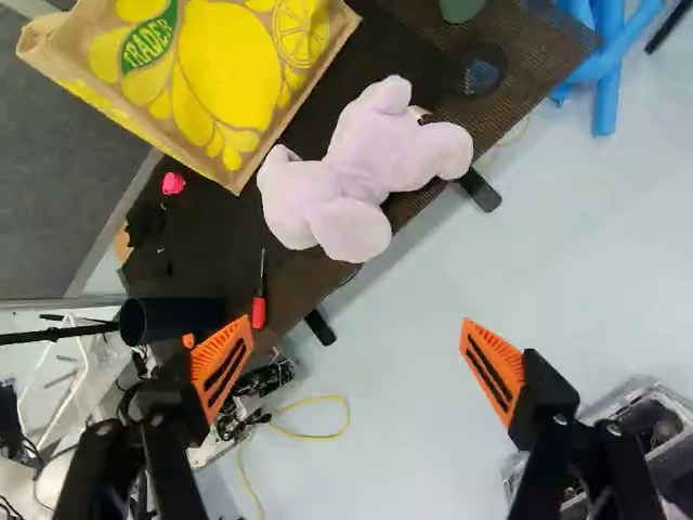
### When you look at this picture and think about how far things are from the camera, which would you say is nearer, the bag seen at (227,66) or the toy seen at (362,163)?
the toy

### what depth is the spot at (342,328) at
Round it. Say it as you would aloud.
one hundred fifteen centimetres

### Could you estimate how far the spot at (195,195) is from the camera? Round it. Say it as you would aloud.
sixty-five centimetres

